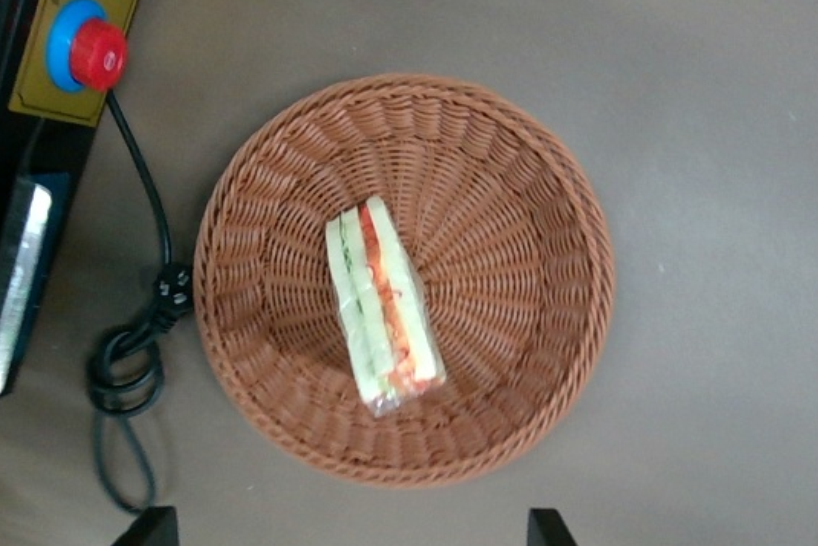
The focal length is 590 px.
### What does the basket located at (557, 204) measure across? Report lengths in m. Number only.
0.291

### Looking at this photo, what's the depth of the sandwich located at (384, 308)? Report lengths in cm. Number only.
37.4

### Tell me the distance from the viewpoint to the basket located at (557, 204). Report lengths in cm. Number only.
41.0

